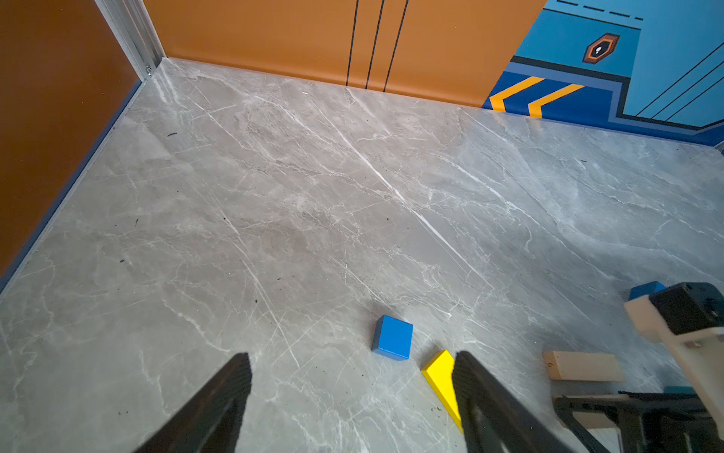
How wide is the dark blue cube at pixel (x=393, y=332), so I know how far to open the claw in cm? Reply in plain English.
Approximately 3.5cm.
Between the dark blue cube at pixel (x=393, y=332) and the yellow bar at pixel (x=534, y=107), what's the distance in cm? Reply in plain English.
Close to 53.3cm.
